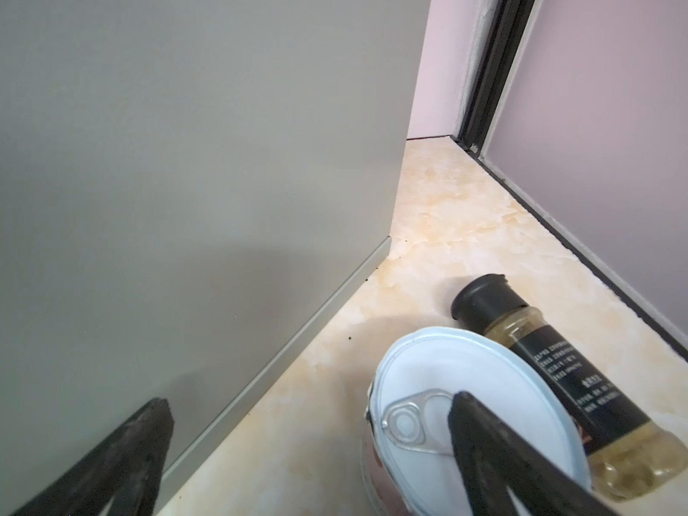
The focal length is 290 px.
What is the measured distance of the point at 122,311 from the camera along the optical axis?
0.080 m

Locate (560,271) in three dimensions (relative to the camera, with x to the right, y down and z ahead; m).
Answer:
(0.176, 0.010, 0.264)

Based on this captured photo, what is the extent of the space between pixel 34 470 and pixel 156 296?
59mm

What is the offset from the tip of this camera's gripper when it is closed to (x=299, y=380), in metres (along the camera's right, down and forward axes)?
(-0.017, 0.027, 0.091)

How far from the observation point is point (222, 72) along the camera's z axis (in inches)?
2.94

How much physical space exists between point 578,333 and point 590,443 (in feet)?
0.302

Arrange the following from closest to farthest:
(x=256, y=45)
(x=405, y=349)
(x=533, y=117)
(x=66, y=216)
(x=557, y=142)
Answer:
(x=66, y=216) → (x=256, y=45) → (x=405, y=349) → (x=557, y=142) → (x=533, y=117)

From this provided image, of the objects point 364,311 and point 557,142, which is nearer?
point 364,311

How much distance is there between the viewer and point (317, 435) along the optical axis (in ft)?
0.547

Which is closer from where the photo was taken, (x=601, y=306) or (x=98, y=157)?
(x=98, y=157)

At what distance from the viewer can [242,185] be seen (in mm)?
98

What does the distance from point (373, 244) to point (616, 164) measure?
0.261 m

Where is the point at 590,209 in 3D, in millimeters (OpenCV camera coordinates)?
(258, -49, 341)

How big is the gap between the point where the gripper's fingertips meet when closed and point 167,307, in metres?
0.057

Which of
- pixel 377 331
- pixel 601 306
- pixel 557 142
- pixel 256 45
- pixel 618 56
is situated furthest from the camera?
pixel 557 142

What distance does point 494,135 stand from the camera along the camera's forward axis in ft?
1.515

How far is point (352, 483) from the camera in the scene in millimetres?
154

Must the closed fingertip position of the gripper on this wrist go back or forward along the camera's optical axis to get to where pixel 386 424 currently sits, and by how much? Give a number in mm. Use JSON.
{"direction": "forward", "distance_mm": 22}

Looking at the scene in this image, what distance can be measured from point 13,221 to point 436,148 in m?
0.433

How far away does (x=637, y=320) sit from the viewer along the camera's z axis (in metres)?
0.235

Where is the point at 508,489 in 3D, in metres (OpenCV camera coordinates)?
(0.043, 0.057, 0.086)

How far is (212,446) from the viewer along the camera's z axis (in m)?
0.154

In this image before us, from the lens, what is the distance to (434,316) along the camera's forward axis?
227 millimetres

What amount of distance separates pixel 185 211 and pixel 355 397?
14.7cm

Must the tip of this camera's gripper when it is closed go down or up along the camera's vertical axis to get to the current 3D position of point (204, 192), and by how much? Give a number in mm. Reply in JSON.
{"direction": "up", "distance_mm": 66}

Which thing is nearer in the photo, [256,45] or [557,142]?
[256,45]

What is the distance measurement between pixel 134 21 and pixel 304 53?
5.5 centimetres
